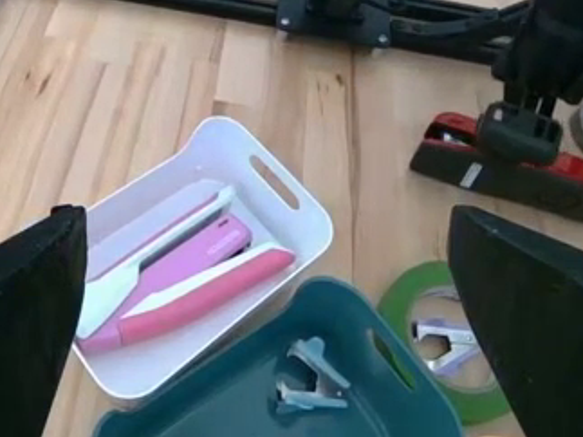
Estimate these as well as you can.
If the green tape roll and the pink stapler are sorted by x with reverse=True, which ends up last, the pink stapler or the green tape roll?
The pink stapler
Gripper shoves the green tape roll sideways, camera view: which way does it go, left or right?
Right
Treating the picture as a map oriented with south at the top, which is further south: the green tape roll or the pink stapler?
The pink stapler
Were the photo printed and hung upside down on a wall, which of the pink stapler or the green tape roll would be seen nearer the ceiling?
The green tape roll
